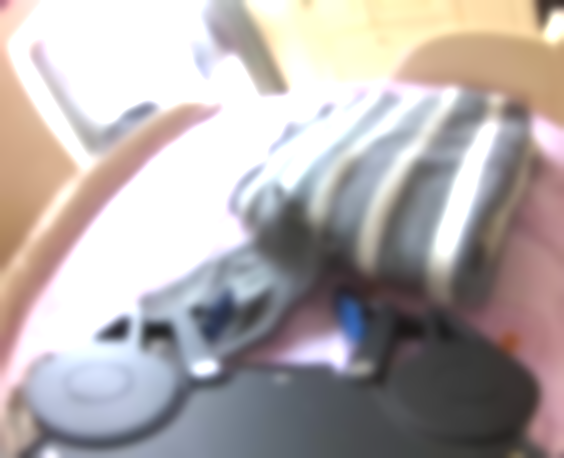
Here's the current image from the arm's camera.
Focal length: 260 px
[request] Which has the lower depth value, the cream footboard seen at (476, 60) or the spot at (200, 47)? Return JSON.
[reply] {"answer": "cream footboard seen at (476, 60)"}
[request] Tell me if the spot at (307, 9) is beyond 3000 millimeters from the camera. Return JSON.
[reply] {"answer": false}
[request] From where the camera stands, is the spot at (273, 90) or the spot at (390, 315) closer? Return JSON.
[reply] {"answer": "spot at (390, 315)"}
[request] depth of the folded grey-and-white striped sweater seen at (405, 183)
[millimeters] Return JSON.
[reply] {"answer_mm": 112}
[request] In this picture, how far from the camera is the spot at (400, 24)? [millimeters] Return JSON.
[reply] {"answer_mm": 936}
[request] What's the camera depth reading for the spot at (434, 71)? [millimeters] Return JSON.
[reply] {"answer_mm": 298}
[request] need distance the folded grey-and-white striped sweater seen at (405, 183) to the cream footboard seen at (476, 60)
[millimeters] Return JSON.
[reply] {"answer_mm": 347}
